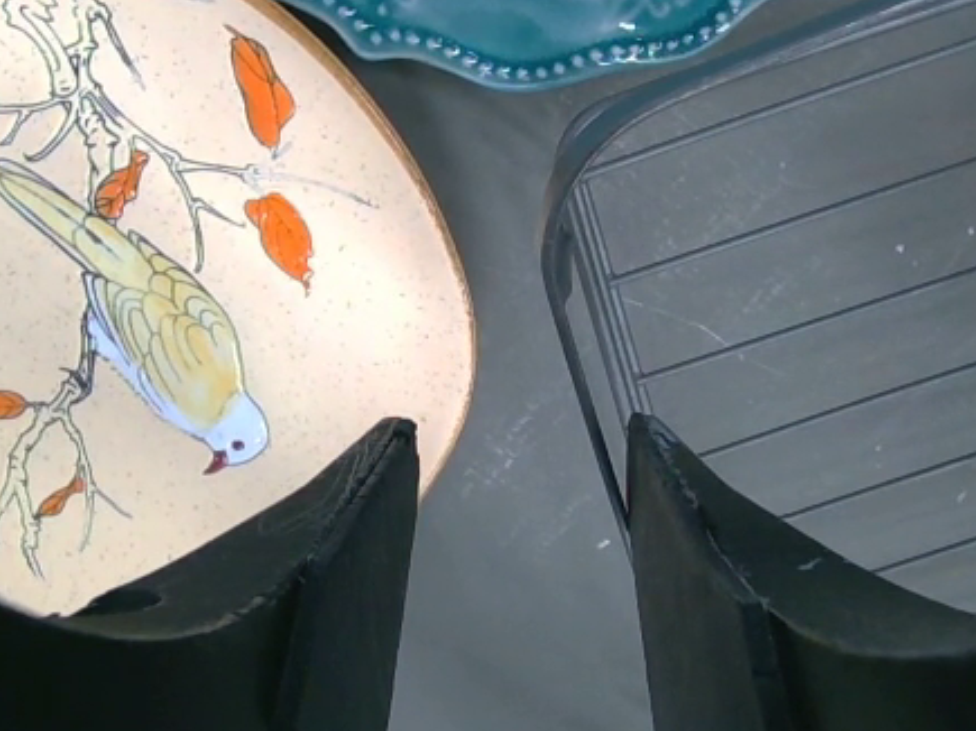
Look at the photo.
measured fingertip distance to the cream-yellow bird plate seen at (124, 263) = 14 centimeters.
